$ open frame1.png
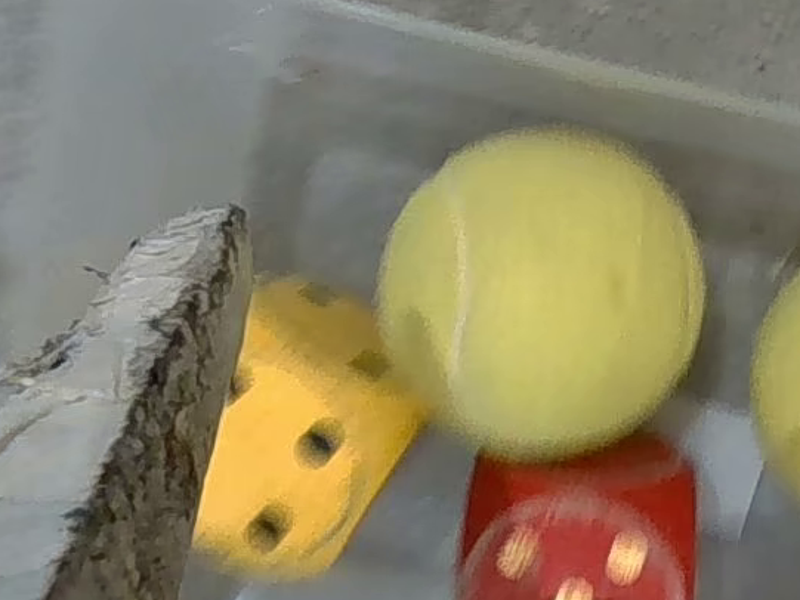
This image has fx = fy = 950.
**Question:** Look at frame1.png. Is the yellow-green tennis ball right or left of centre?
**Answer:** right

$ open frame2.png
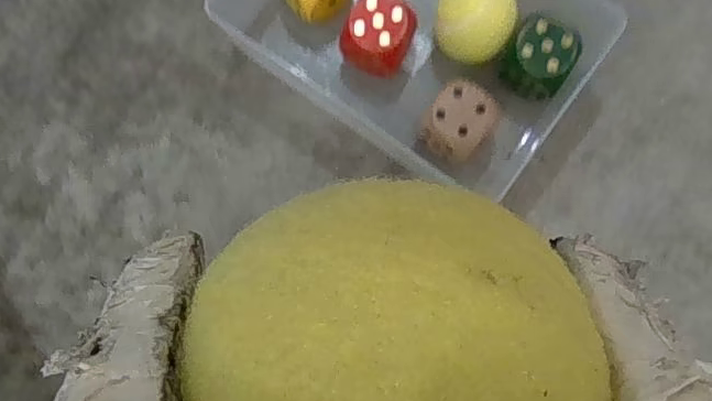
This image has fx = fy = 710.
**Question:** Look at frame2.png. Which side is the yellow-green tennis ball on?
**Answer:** right

